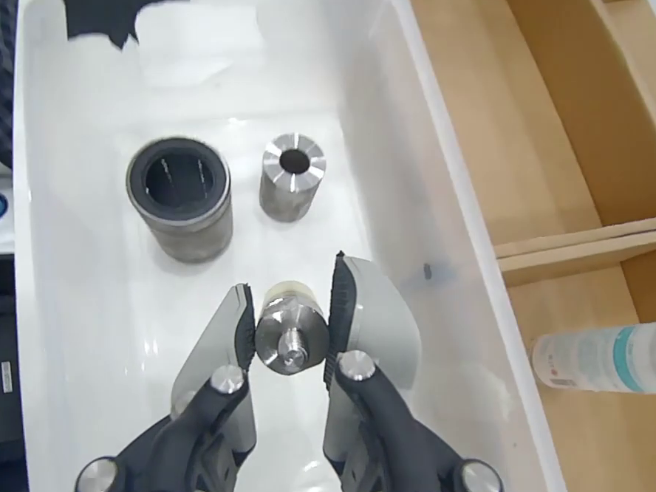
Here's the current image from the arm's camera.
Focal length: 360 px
Depth to the smaller steel collet, please. [inches] A rough figure will do. Format: JSON
Answer: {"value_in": 8}
is the smaller steel collet over 2 inches wide
Format: JSON
Answer: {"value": false}
What is the true length of the smaller steel collet, not its size in pixels in inches? A rough figure will do. Format: JSON
Answer: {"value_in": 2}
